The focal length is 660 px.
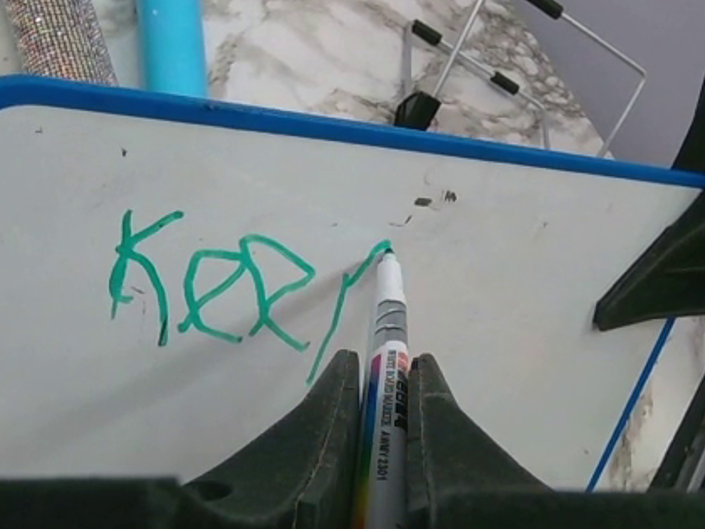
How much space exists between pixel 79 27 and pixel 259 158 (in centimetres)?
19.4

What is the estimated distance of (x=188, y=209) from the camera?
181mm

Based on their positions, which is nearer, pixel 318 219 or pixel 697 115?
pixel 318 219

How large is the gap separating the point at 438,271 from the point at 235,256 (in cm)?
7.2

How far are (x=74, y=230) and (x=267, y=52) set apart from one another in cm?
30.1

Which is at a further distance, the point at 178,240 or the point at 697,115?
the point at 697,115

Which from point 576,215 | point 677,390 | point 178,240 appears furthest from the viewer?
point 677,390

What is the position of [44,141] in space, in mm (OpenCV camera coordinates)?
(-70, -28, 159)

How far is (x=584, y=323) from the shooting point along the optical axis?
0.28 metres

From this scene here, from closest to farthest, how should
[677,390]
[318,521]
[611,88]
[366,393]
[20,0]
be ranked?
1. [318,521]
2. [366,393]
3. [20,0]
4. [677,390]
5. [611,88]

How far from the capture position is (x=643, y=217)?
266 millimetres

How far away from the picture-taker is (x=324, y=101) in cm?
45.1

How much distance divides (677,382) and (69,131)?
1.806ft

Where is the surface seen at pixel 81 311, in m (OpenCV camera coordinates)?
(-0.071, 0.013, 0.179)

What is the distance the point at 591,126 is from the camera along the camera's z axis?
2.173 feet

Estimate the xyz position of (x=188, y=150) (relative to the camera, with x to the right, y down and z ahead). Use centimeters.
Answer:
(-4.1, -2.9, 17.4)

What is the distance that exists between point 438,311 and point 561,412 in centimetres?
10.9

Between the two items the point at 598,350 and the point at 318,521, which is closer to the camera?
the point at 318,521

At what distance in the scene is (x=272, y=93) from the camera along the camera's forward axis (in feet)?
1.40

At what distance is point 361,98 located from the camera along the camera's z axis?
47.5cm

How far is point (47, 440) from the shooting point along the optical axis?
190mm

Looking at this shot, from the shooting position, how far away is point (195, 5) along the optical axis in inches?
14.82

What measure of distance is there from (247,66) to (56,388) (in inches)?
11.34
